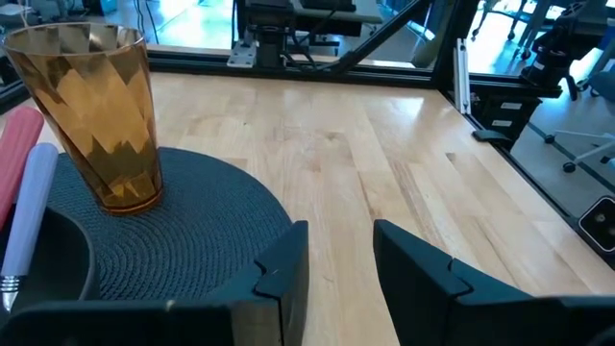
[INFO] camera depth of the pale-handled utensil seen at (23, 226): 19 centimetres
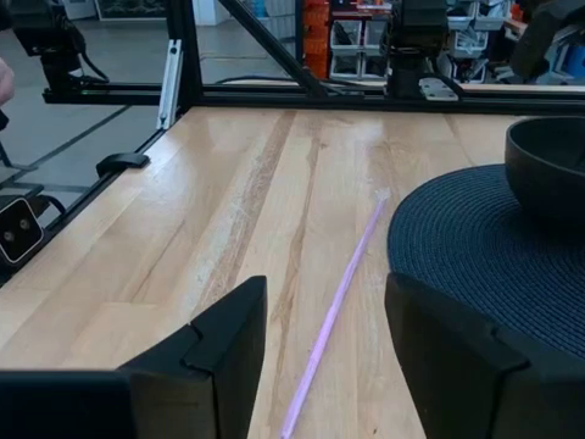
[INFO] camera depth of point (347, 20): 228 centimetres
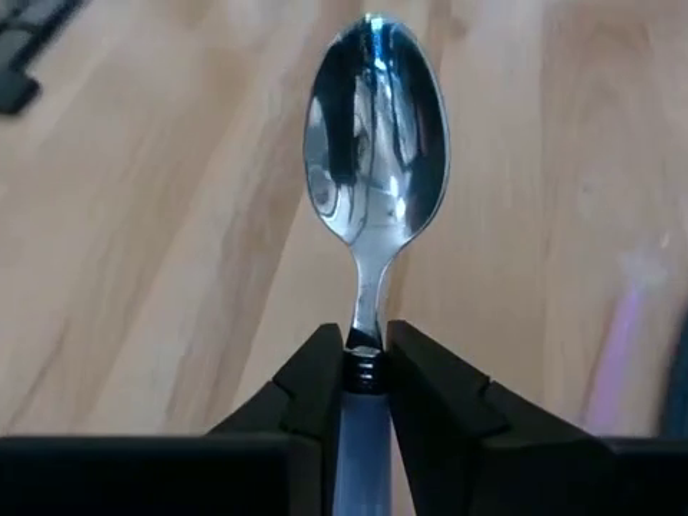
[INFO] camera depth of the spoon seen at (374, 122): 11 centimetres
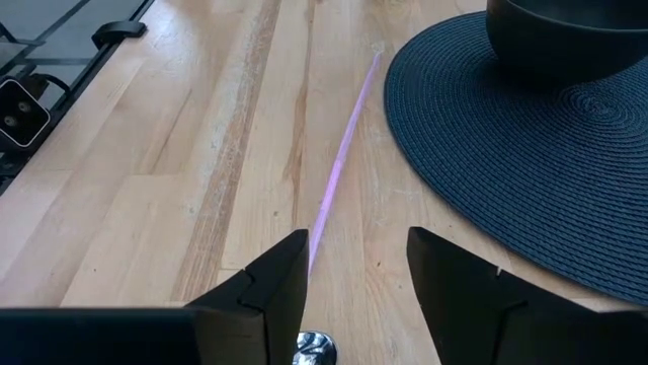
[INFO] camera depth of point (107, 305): 20 centimetres
